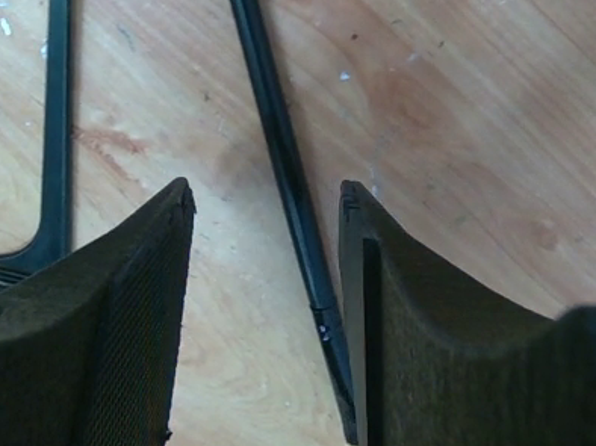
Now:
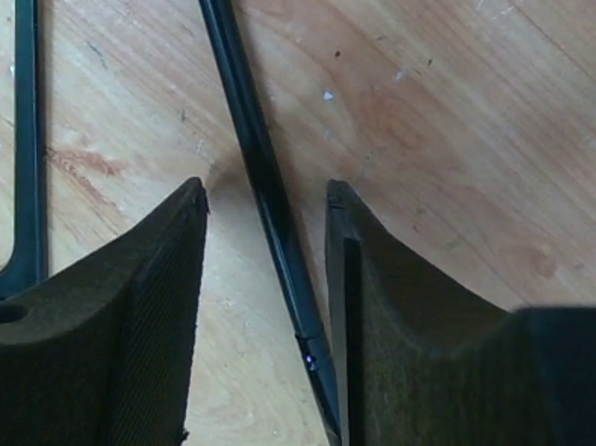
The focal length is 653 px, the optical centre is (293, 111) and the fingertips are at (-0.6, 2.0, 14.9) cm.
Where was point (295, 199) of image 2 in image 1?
[311, 176]
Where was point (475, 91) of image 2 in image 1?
[484, 72]
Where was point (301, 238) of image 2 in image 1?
[317, 212]
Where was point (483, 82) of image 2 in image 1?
[491, 64]
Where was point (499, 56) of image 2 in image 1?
[506, 39]
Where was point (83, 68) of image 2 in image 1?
[112, 50]
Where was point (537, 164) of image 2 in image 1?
[541, 141]
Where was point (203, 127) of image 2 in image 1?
[225, 107]
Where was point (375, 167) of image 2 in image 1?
[389, 145]
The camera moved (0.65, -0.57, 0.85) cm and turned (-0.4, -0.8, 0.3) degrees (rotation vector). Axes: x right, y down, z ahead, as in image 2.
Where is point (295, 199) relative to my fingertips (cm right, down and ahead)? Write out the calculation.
Match in image 1: (311, 176)
Lens distortion: small
Corrected for the turn = (311, 176) rotated by (0.4, 0.8, -0.3) degrees = (320, 171)
Shift in y = 171 - 199 = -28 px
Pixels from centre = 171 - 111 = 60 px
Depth = (focal length * move down - pixels from centre * move ahead) / shift = (653 * (-0.57) - 60 * 0.85) / (-28) = (-372.21 - 51) / (-28) = -423.21 / (-28) = 15.1 cm
Right of the camera = (x - centre x) * depth / focal length = (295 - 293) * 15.1 / 653 = 0.0 cm
Down from the camera = (y - centre y) * depth / focal length = (199 - 111) * 15.1 / 653 = 2.0 cm
Offset = (right, down, depth) - fingertips = (0.0, 2.0, 15.1) - (-0.6, 2.0, 14.9) = (0.6, 0.0, 0.2) cm
Between the fingers? yes
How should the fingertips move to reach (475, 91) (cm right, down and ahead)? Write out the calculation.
Match in image 1: (484, 72)
Lens distortion: small
Corrected for the turn = (484, 72) rotated by (0.4, 0.8, -0.3) degrees = (494, 66)
Shift in y = 66 - 91 = -25 px
Pixels from centre = 66 - 111 = -45 px
Depth = (focal length * move down - pixels from centre * move ahead) / shift = (653 * (-0.57) - (-45) * 0.85) / (-25) = (-372.21 - (-38.25)) / (-25) = -333.96 / (-25) = 13.4 cm
Right of the camera = (x - centre x) * depth / focal length = (475 - 293) * 13.4 / 653 = 3.7 cm
Down from the camera = (y - centre y) * depth / focal length = (91 - 111) * 13.4 / 653 = -0.4 cm
Offset = (right, down, depth) - fingertips = (3.7, -0.4, 13.4) - (-0.6, 2.0, 14.9) = (4.3, -2.4, -1.5) cm
Between the fingers? no
